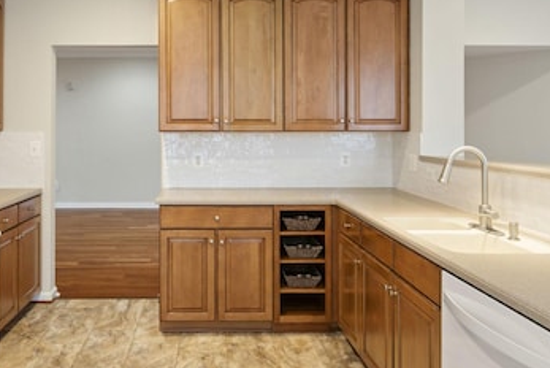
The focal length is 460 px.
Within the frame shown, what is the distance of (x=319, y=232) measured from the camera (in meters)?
3.13

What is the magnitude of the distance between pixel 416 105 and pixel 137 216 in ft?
14.6

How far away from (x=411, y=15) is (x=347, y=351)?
2.26 metres

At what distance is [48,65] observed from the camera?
3.27 m

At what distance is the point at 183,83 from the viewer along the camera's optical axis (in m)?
3.09

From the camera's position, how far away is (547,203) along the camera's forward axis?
2142mm

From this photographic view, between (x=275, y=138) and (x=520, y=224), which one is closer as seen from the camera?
(x=520, y=224)

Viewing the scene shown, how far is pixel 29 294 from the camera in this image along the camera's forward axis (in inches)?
126

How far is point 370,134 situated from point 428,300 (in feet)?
6.49

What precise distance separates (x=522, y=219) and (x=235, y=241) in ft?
5.16

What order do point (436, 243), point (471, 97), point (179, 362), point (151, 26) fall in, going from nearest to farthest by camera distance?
1. point (436, 243)
2. point (179, 362)
3. point (151, 26)
4. point (471, 97)

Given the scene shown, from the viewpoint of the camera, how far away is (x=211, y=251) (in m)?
3.02

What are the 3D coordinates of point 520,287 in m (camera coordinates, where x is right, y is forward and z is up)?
(0.68, 1.47, -0.28)

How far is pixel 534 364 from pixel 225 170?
99.9 inches

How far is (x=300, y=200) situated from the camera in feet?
10.2

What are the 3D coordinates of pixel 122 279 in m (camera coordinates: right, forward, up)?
(-1.36, 4.05, -0.84)

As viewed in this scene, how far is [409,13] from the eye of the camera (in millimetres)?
3275

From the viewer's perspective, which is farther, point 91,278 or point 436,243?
point 91,278

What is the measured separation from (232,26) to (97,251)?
298 cm

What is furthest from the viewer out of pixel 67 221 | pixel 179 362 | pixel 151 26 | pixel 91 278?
pixel 67 221

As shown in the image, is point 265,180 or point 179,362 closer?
point 179,362

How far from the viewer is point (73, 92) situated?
21.3ft

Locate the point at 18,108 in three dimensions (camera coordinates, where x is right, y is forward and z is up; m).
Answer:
(-2.00, 3.28, 0.58)
